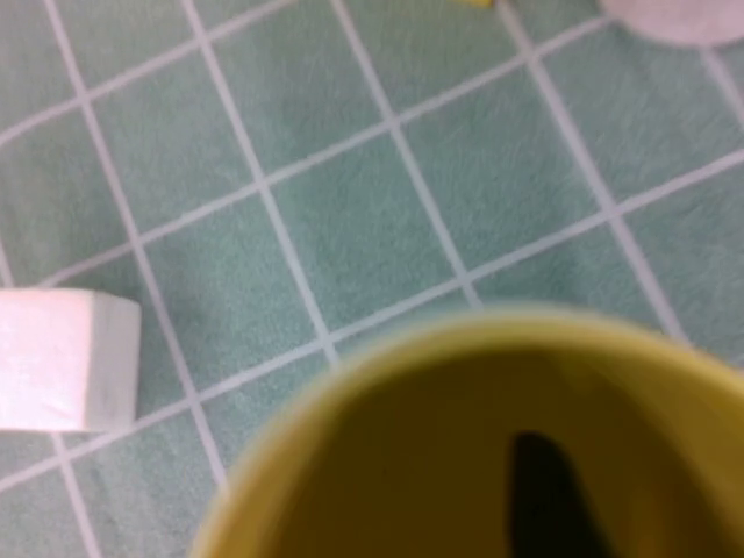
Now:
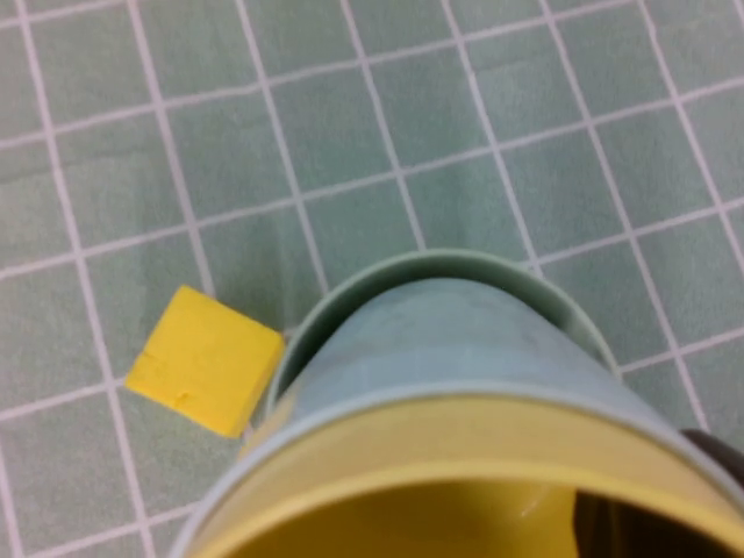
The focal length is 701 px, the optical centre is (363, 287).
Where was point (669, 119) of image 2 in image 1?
out of view
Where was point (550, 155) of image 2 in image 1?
out of view
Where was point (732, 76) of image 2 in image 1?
out of view
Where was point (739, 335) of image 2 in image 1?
out of view
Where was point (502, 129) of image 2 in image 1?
out of view
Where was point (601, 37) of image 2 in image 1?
out of view
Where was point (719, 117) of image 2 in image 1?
out of view
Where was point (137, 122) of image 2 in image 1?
out of view
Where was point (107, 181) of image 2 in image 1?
out of view
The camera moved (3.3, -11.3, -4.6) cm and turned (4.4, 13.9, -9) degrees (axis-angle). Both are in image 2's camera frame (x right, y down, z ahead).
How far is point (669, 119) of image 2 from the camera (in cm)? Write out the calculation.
Same point in image 1: out of view, so can't triangulate
Depth by eye ≈ 31.2 cm
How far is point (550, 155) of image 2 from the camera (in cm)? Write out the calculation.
Same point in image 1: out of view, so can't triangulate
Depth by eye ≈ 30.1 cm
